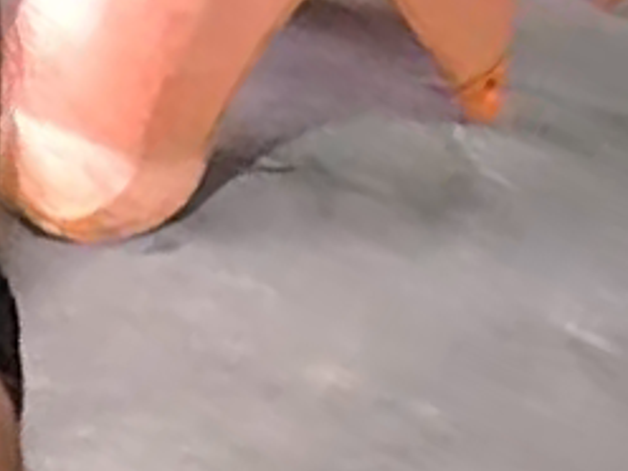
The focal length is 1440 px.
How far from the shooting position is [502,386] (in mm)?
591

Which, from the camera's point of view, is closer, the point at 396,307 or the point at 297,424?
the point at 297,424

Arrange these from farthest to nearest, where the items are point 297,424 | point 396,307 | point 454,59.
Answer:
point 454,59, point 396,307, point 297,424

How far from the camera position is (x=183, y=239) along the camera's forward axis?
64.9 cm

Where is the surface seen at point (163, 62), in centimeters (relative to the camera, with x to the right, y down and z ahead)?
(-6.8, -7.8, 64.0)

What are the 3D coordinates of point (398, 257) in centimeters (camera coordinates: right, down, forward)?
(3.9, 1.0, 66.6)

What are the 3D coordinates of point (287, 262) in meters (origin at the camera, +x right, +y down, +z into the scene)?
(-0.012, 0.012, 0.650)

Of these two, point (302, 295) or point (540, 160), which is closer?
point (302, 295)

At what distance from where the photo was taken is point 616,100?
2.534 ft

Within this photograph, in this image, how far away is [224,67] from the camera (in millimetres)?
648

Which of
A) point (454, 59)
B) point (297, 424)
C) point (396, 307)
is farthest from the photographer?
point (454, 59)

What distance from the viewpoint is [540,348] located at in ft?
2.019

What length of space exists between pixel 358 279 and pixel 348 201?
0.058 metres

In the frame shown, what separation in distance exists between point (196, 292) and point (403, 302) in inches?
3.58

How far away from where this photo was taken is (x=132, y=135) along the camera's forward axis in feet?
2.153

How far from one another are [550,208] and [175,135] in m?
0.187

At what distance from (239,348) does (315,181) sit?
136mm

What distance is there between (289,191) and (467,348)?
5.23 inches

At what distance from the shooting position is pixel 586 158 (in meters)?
0.740

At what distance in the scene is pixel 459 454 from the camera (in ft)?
1.828

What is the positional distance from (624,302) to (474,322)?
7.1cm

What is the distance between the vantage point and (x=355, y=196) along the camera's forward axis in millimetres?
695

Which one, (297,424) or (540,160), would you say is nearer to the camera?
(297,424)
